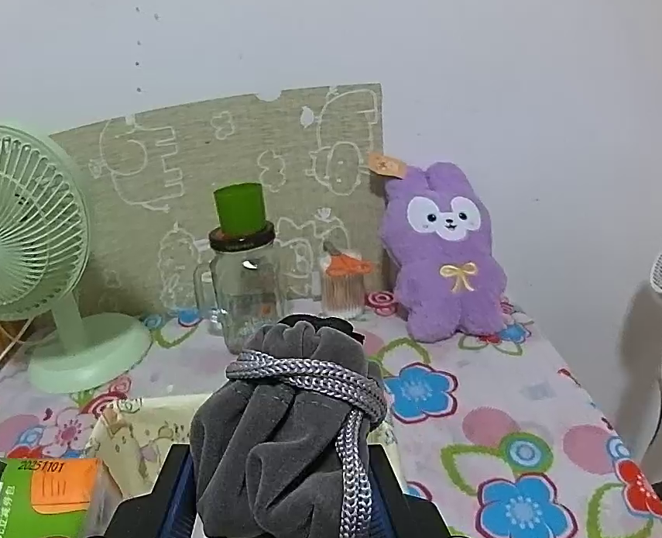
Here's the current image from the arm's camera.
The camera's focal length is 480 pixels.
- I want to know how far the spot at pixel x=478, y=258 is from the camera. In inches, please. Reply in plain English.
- It's roughly 21.0in from the lens.
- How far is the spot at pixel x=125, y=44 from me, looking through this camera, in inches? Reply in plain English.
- Estimated at 20.4in.
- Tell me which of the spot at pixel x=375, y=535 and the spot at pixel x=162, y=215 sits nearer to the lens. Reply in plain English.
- The spot at pixel x=375, y=535 sits closer.
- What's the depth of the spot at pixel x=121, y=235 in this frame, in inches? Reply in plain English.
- Looks like 24.0in.
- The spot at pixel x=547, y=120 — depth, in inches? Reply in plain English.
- 23.7in or so.
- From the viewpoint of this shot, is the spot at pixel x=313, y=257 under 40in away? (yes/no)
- yes
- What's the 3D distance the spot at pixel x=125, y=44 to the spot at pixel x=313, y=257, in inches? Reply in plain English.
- I'd say 15.0in.
